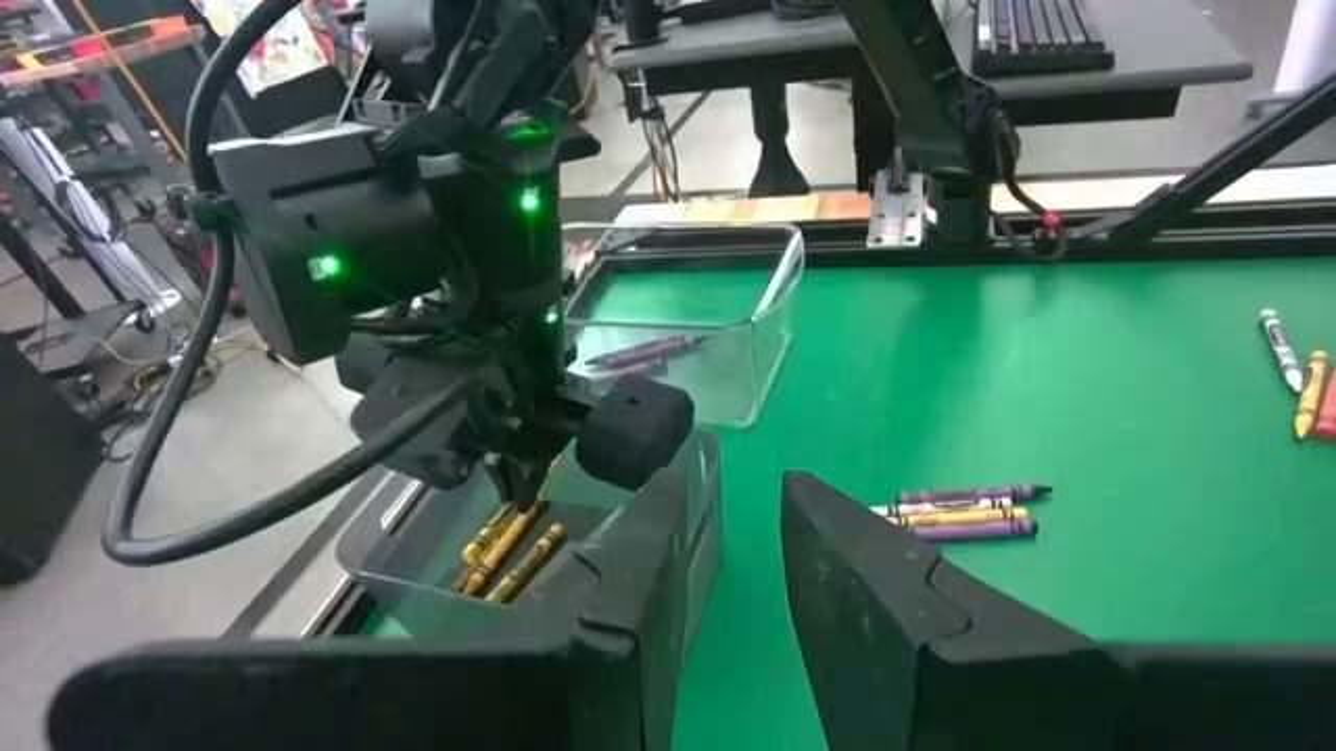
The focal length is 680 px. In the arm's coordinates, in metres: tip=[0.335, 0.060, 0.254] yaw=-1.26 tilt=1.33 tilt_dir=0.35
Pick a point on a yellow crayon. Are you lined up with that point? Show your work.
Yellow crayon: at (986, 514)
Spot straight below the gripper: below the picture
Offset right in the picture ≈ 0.136 m
Offset up in the picture ≈ 0.207 m
Picture right, in the arm's axes = (cos(yaw), sin(yaw)) = (cos(-1.26), sin(-1.26)) = (0.306, -0.952)
Picture up, in the arm's axes = (-sin(yaw), cos(yaw)) = (0.952, 0.306)
Move = offset right · picture right + offset up · picture up = 0.136 · (0.306, -0.952) + 0.207 · (0.952, 0.306) = (0.239, -0.066) m
New position = tip + move = (0.335, 0.060) + (0.239, -0.066) = (0.574, -0.006) m
Length of the move = √(0.239² + (-0.066)²) = 0.248 m
Lined up (within 0.02 m)? 0.248 ≥ 0.02, so no
